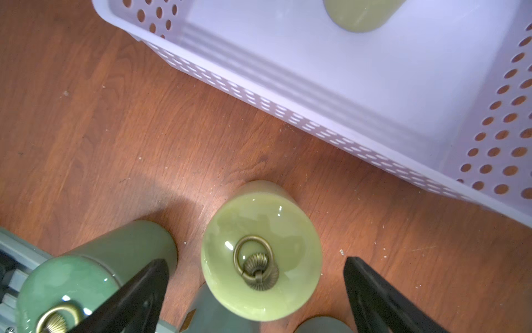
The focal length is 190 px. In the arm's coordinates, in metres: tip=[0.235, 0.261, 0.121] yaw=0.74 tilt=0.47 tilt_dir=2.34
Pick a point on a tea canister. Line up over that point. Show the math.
Tea canister: pixel (261, 250)
Where the gripper would land: (259, 255)
Offset right in the image ≈ 0.001 m
Offset up in the image ≈ 0.003 m
Image right, in the arm's axes = (cos(yaw), sin(yaw)) = (cos(0.74), sin(0.74)) = (0.738, 0.674)
Image up, in the arm's axes = (-sin(yaw), cos(yaw)) = (-0.674, 0.738)
Move = offset right × image right + offset up × image up = 0.001 × (0.738, 0.674) + 0.003 × (-0.674, 0.738) = (-0.001, 0.003) m
Target = tip + move = (0.235, 0.261) + (-0.001, 0.003) = (0.234, 0.264) m
Length of the move = √((-0.001)² + 0.003²) = 0.003 m
Lined up before the move (within 0.02 m)? 0.003 < 0.02, so yes
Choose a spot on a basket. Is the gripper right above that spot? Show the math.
Basket: pixel (259, 95)
Where the gripper would land: (259, 255)
Offset right in the image ≈ -0.001 m
Offset up in the image ≈ 0.093 m
Image right, in the arm's axes = (cos(yaw), sin(yaw)) = (cos(0.74), sin(0.74)) = (0.738, 0.674)
Image up, in the arm's axes = (-sin(yaw), cos(yaw)) = (-0.674, 0.738)
Move = offset right × image right + offset up × image up = -0.001 × (0.738, 0.674) + 0.093 × (-0.674, 0.738) = (-0.063, 0.068) m
Target = tip + move = (0.235, 0.261) + (-0.063, 0.068) = (0.172, 0.329) m
Length of the move = √((-0.063)² + 0.068²) = 0.093 m
Lined up (within 0.02 m)? 0.093 ≥ 0.02, so no
